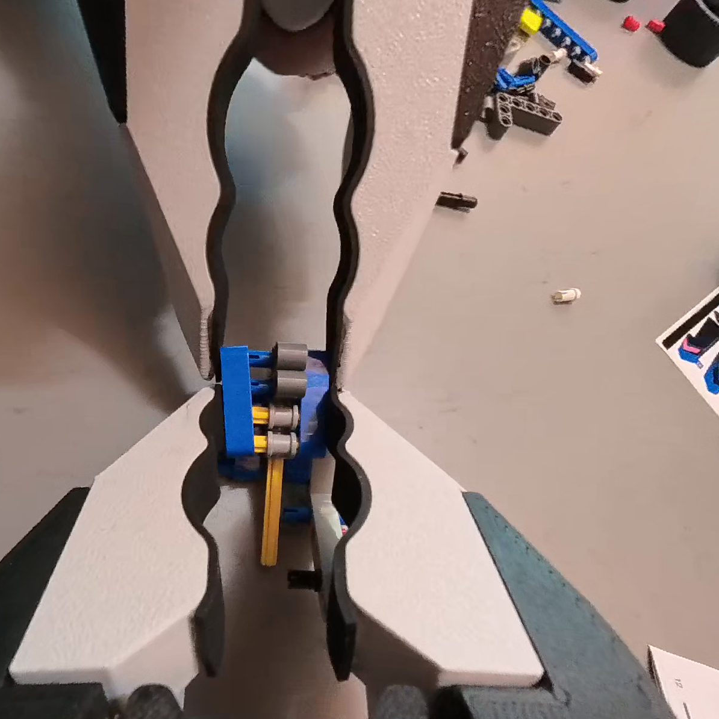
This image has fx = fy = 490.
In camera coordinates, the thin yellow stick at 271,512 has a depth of 0.13m.
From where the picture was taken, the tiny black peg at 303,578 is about 0.13m away.
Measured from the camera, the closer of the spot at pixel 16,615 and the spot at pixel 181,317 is the spot at pixel 16,615.
